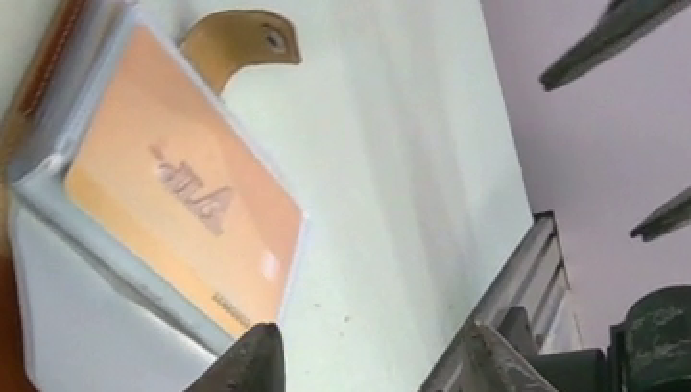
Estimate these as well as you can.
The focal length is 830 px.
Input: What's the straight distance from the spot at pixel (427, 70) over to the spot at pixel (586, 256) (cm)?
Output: 34.0
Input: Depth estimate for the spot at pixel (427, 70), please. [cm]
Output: 49.6
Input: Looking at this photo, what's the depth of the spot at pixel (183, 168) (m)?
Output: 0.218
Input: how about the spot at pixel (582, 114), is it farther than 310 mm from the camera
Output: Yes
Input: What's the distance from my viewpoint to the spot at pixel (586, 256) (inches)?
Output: 29.8
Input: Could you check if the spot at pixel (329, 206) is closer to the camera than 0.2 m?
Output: No
